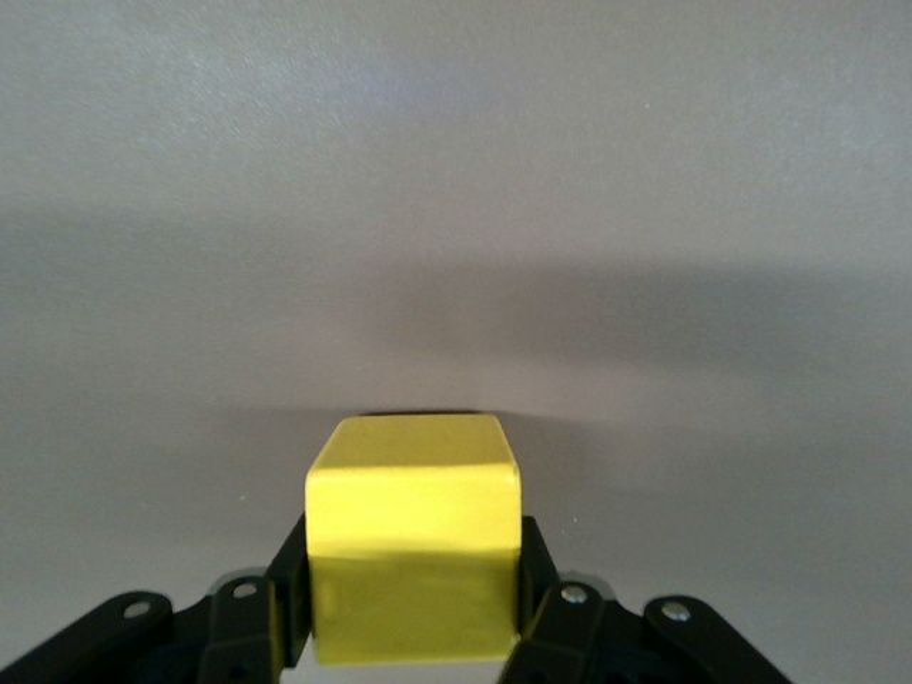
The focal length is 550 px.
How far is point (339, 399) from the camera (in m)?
0.179
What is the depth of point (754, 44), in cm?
14.8
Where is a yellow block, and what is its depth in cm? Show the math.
Pixel: (413, 509)
Opposite edges: (306, 541), (520, 534)
Apparent size = √((520 − 306)² + (541 − 534)²) = 214 px
Physical size ≈ 5.0 cm
Depth = focal length × physical size ÷ apparent size = 550 × 5.0 ÷ 214 = 12.9 cm
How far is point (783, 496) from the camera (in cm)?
18.6
